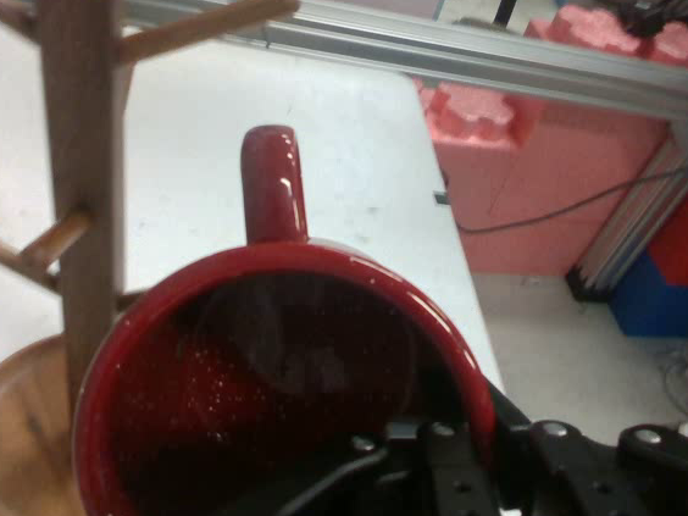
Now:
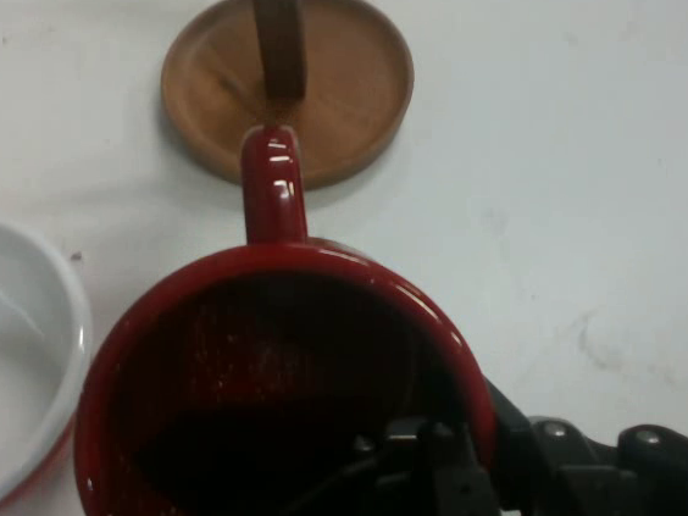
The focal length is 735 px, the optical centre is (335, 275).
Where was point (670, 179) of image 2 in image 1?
out of view
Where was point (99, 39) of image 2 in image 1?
out of view
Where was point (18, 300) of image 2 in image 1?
out of view
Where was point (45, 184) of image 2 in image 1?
out of view
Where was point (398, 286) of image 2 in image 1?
moved
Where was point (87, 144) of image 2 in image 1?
out of view
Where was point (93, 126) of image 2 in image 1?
out of view
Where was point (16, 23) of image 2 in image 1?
out of view
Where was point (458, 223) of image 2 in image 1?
out of view
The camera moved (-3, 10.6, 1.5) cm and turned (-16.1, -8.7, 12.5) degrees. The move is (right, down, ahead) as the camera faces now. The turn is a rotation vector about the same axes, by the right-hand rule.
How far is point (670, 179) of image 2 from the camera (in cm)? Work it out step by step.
In image 1: out of view, so can't triangulate
Depth by eye ≈ 41.1 cm
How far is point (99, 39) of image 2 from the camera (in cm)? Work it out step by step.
In image 1: out of view, so can't triangulate
Depth by eye ≈ 47.8 cm
